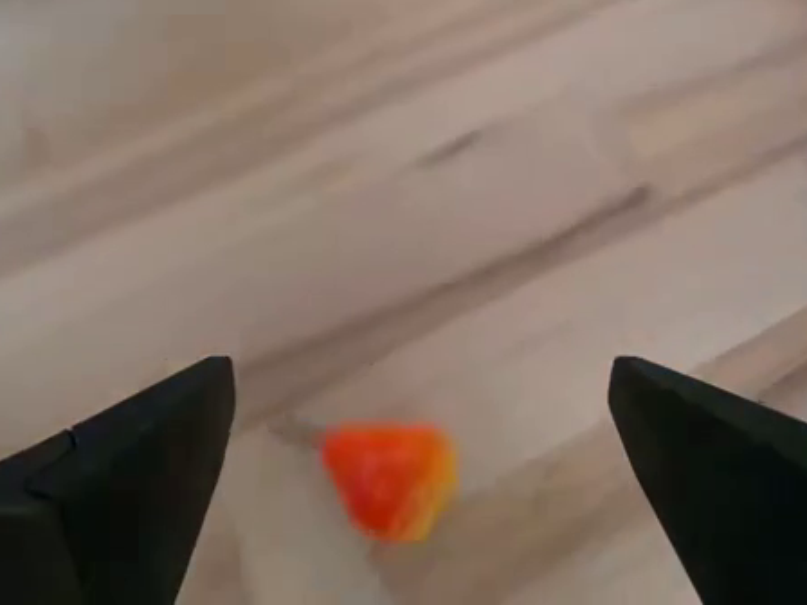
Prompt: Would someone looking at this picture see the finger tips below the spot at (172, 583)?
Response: no

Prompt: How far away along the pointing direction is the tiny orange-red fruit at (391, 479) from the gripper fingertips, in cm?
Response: 1.7 centimeters

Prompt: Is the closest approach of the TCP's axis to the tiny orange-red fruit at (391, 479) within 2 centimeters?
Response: no

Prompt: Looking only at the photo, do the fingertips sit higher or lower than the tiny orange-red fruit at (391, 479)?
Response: higher

